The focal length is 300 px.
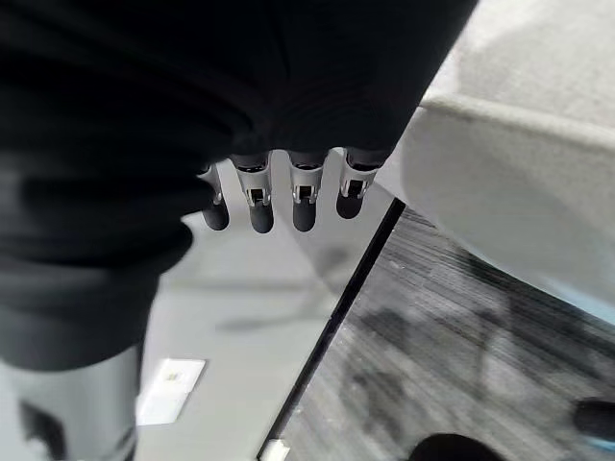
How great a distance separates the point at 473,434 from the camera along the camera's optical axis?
0.611 meters

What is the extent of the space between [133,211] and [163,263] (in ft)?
0.067

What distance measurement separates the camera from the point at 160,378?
0.597m

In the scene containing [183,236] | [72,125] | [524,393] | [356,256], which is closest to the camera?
[72,125]

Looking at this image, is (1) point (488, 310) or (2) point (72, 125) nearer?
(2) point (72, 125)

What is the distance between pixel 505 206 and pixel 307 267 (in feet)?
1.805

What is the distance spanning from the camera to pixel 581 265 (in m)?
0.195

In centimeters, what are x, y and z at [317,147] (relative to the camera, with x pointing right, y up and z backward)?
(0.7, 2.9, -9.0)

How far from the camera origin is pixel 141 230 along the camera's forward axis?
0.074 metres

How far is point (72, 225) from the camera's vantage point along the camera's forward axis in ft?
0.210

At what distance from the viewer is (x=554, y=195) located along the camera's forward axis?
15.5 centimetres

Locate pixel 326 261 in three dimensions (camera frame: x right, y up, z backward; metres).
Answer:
(0.084, -0.042, -0.759)

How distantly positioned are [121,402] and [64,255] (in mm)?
80

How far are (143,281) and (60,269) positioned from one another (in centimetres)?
1.9

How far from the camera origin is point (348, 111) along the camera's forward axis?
77 mm

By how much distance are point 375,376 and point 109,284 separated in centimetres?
80.7

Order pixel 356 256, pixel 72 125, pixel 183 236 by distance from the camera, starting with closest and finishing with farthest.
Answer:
pixel 72 125
pixel 183 236
pixel 356 256

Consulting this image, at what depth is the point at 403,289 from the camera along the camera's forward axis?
31.33 inches

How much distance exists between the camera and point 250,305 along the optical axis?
665 mm

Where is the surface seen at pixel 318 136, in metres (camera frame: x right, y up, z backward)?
(0.007, 0.030, -0.085)

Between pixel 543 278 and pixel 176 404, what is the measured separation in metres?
0.681

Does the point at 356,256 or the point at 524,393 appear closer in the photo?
the point at 524,393
